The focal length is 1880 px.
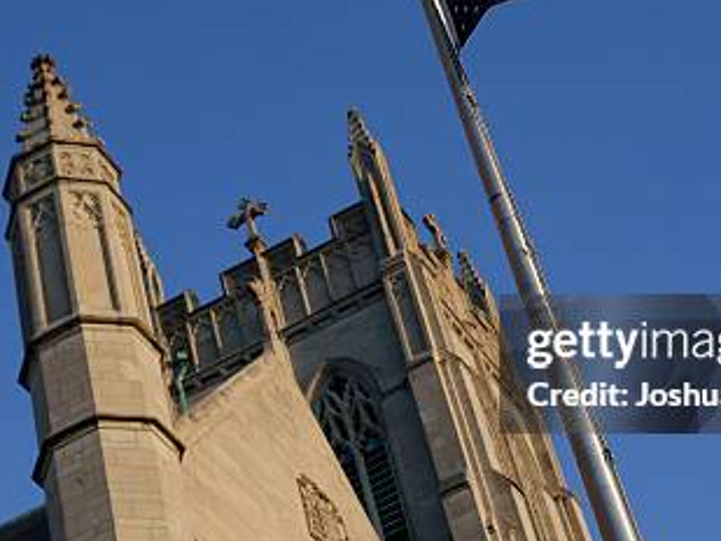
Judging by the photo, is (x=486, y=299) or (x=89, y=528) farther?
(x=486, y=299)

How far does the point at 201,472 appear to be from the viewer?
21.4 m

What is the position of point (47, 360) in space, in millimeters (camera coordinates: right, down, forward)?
(-3146, 903, 18967)

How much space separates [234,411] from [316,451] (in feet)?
12.0

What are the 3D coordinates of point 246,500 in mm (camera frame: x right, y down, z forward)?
(-1353, 2720, 22366)

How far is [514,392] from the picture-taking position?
43.0 m

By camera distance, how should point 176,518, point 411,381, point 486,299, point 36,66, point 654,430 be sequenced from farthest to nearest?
point 486,299 > point 411,381 > point 36,66 > point 176,518 > point 654,430

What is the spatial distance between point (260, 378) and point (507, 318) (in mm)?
21733

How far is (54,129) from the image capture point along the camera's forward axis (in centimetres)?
2085

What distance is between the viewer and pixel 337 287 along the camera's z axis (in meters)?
41.6

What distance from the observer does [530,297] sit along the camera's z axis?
1363 cm

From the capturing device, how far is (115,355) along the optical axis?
18977 mm

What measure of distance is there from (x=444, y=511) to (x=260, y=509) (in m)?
13.2

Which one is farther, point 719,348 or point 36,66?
point 36,66

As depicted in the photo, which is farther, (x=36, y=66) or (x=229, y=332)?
(x=229, y=332)

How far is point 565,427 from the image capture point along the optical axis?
12.8 m

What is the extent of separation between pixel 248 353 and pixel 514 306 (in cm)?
802

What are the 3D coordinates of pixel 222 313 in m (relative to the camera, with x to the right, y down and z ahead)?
(-3.20, 1.00, 43.74)

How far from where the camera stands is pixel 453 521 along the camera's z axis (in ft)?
115

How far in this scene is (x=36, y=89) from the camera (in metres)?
21.3

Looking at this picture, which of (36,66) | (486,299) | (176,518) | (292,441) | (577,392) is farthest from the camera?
(486,299)

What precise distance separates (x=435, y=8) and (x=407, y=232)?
2637 cm

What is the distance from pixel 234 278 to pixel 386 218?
452cm
